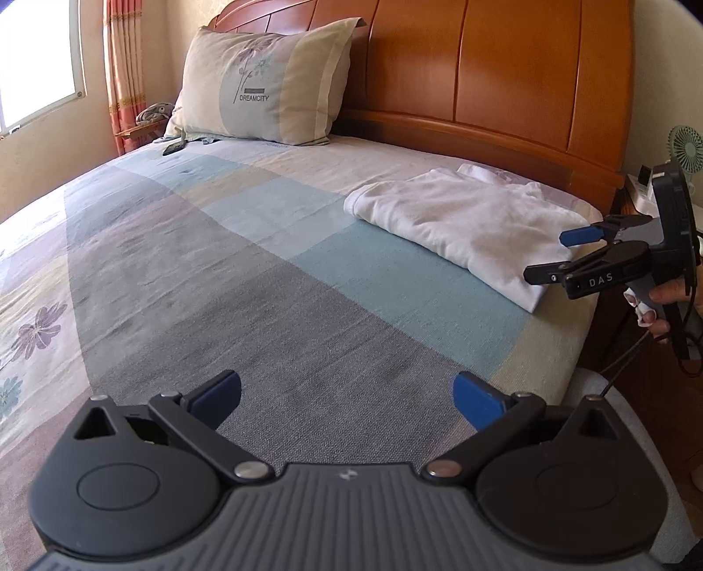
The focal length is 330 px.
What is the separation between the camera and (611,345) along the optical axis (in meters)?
0.413

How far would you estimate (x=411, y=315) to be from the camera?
281 mm

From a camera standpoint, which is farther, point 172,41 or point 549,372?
point 172,41

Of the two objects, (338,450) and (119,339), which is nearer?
(338,450)

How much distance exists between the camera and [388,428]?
0.201 m

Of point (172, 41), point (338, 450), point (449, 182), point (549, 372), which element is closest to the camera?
point (338, 450)

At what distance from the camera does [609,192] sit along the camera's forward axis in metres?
0.445

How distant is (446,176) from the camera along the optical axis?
0.439m

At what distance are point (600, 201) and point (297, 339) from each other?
60.1cm

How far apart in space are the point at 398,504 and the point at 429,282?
0.275 m

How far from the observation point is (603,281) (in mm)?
183

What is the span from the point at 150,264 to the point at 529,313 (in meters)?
0.430

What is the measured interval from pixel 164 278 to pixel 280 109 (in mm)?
556

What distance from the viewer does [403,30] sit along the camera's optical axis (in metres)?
0.580

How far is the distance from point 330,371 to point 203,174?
57.9cm

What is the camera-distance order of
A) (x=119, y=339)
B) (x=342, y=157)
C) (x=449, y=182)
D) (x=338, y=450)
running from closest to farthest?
1. (x=338, y=450)
2. (x=119, y=339)
3. (x=449, y=182)
4. (x=342, y=157)

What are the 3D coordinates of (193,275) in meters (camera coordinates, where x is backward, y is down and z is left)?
(-0.336, -0.025, 0.170)

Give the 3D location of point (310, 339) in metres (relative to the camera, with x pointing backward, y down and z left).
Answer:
(-0.264, 0.033, 0.030)

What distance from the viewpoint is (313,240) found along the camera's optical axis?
37.9 centimetres

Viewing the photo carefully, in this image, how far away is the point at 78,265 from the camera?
0.373m

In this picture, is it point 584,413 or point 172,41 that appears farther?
point 172,41

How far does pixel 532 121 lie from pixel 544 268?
0.451 m

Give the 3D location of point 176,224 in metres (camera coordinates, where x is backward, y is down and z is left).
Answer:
(-0.440, -0.110, 0.256)
